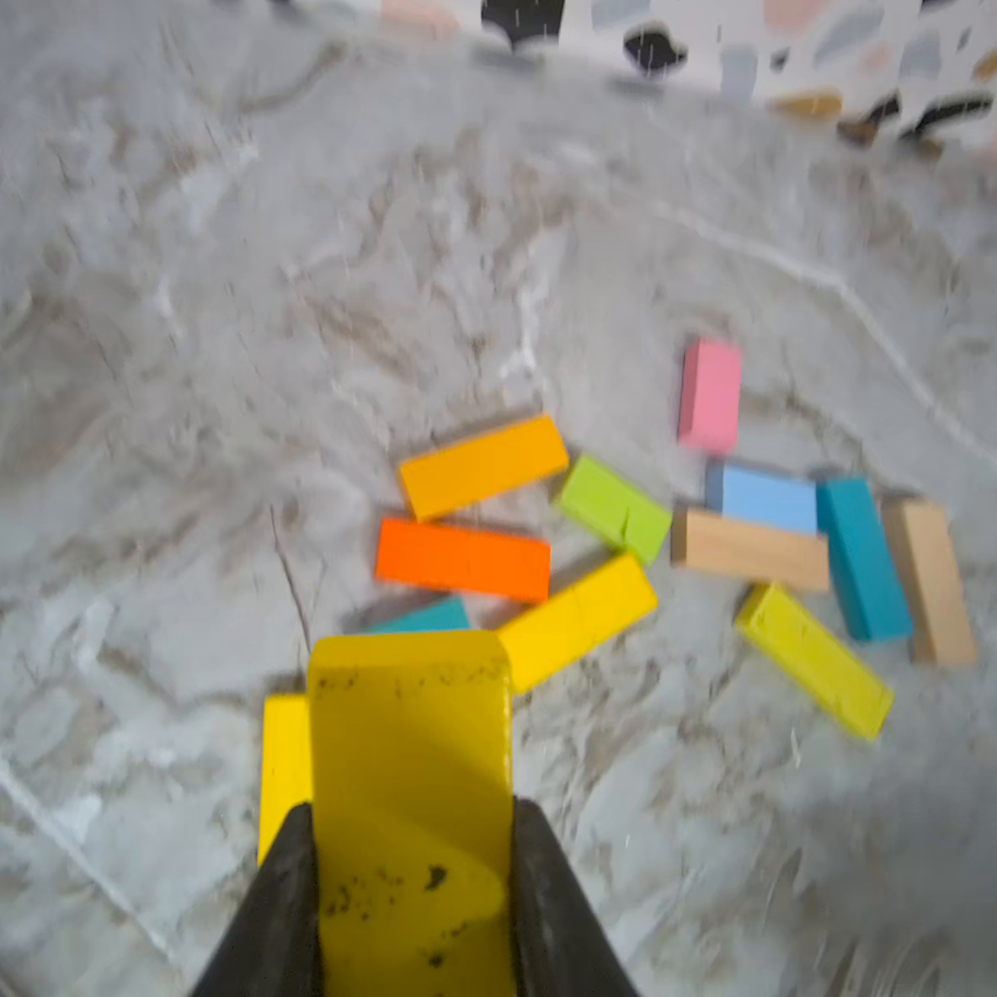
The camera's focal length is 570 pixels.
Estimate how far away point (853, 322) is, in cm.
39.5
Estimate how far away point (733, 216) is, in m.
0.398
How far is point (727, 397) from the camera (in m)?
0.343
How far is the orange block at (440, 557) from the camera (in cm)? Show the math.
Real size ≈ 8.9 cm
Endpoints: (378, 548), (548, 573)
Size in pixels = √((548 − 378)² + (573 − 548)²) = 172 px
Distance from the camera = focal length × real size ÷ size in pixels = 570 × 8.9 ÷ 172 = 29.5 cm
